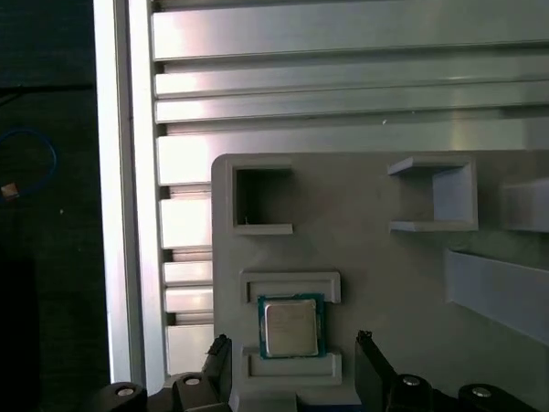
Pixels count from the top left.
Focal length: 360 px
Prompt: Given point (523,205) and point (104,347), return the one closer to the camera.
Response: point (523,205)

Prompt: Tell me how far into the scene the cpu located at (292,325) sits, measured from the camera.
Response: around 204 millimeters

Prompt: Point (444,234) is how far from the camera?
Response: around 219 millimeters

Prompt: If I'm looking through this camera, how far away is point (40,201)?
Response: around 1081 millimeters

Prompt: Is it more than 500 millimeters from the camera to point (208,73)?
Response: no

Prompt: How far away from the viewer does point (133,322) sit?
Response: around 227 millimeters

Prompt: Estimate the camera's range to point (230,136).
Response: around 228 millimeters

